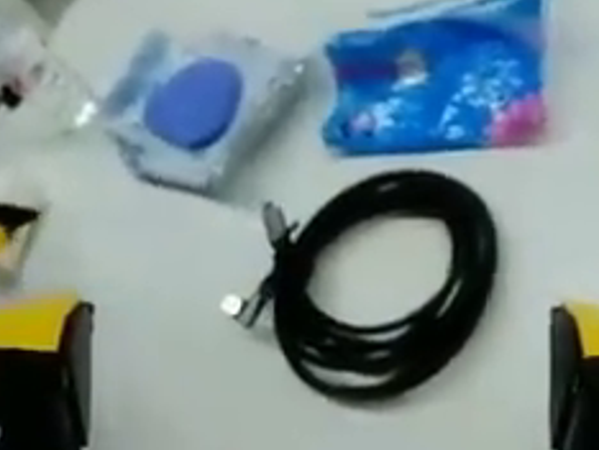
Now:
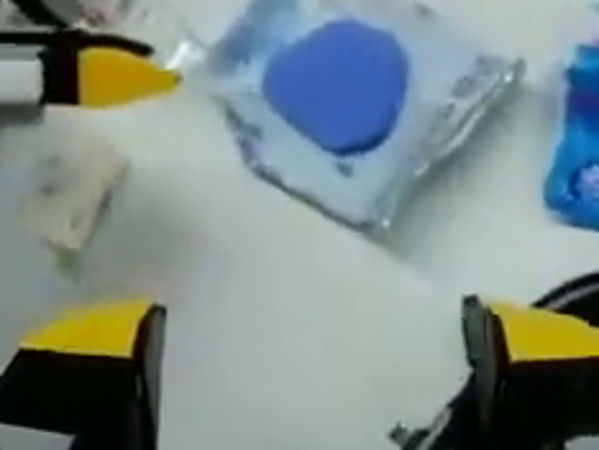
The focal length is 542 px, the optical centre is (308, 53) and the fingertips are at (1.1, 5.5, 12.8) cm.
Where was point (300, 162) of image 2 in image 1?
[169, 161]
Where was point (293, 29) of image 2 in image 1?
[165, 73]
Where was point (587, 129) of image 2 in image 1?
[353, 90]
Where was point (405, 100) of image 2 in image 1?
[240, 104]
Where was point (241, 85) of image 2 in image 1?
[129, 120]
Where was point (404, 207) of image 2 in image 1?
[233, 170]
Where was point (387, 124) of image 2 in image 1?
[226, 120]
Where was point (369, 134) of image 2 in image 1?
[213, 129]
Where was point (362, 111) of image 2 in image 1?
[209, 116]
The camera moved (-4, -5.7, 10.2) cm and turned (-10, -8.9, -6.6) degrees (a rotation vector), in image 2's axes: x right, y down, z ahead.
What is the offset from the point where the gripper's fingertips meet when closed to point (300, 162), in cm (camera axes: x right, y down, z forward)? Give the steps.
Match in image 1: (169, 161)
Lens distortion: small
Corrected for the turn = (169, 161) rotated by (10, 8.9, 6.6) degrees = (252, 52)
Parallax in y = 52 - 162 = -110 px
Pixels from centre = 52 - 53 = -1 px
Depth = (focal length × move down - pixels from centre × move ahead) / parallax = (542 × (-5.7) - (-1) × 10.2) / (-110) = (-3089.4 - (-10.2)) / (-110) = -3079.2 / (-110) = 28.0 cm
Right of the camera = (x - centre x) × depth / focal length = (300 - 308) × 28.0 / 542 = -0.4 cm
Down from the camera = (y - centre y) × depth / focal length = (162 - 53) × 28.0 / 542 = 5.6 cm
From the fingertips = (right, down, depth) - fingertips = (-0.4, 5.6, 28.0) - (1.1, 5.5, 12.8) = (-1.5, 0.1, 15.2) cm
If I closed now, would that point be between the fingertips? no
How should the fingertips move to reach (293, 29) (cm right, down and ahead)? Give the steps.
Match in image 1: (165, 73)
Lens distortion: small
Corrected for the turn = (165, 73) rotated by (10, 8.9, 6.6) degrees = (255, -33)
Parallax in y = -33 - 29 = -62 px
Pixels from centre = -33 - 53 = -86 px
Depth = (focal length × move down - pixels from centre × move ahead) / parallax = (542 × (-5.7) - (-86) × 10.2) / (-62) = (-3089.4 - (-877.2)) / (-62) = -2212.2 / (-62) = 35.7 cm
Right of the camera = (x - centre x) × depth / focal length = (293 - 308) × 35.7 / 542 = -1.0 cm
Down from the camera = (y - centre y) × depth / focal length = (29 - 53) × 35.7 / 542 = -1.6 cm
From the fingertips = (right, down, depth) - fingertips = (-1.0, -1.6, 35.7) - (1.1, 5.5, 12.8) = (-2.1, -7.1, 22.9) cm
If I closed now, would that point be between the fingertips? no
